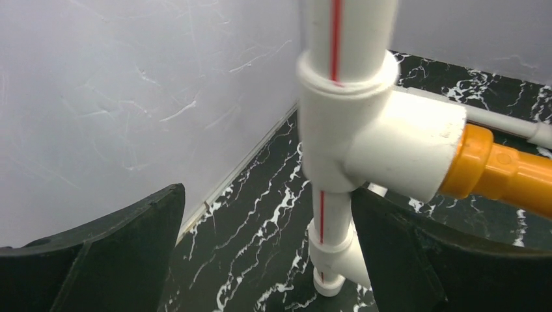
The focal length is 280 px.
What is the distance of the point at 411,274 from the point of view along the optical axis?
87 millimetres

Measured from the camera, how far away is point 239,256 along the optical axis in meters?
0.39

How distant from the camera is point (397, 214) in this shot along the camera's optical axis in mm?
101

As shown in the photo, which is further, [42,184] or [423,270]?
[42,184]

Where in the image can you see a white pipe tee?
[390,143]

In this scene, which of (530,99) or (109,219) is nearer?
(109,219)

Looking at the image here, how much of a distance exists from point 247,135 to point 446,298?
45.3 centimetres

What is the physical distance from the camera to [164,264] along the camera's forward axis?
0.12m

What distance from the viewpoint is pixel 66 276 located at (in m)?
0.07

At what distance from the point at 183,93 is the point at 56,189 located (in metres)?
0.17

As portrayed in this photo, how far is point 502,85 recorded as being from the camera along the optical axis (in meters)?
0.53

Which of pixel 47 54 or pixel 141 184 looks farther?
pixel 141 184

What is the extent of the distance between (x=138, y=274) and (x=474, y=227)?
421 mm

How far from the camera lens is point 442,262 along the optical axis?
7.1cm

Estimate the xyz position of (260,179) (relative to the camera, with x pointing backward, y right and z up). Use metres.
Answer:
(-0.467, -0.017, -0.034)

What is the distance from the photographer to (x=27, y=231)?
0.28 m

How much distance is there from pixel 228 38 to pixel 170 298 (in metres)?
0.36

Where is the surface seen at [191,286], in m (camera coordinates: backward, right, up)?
(-0.374, -0.106, -0.171)
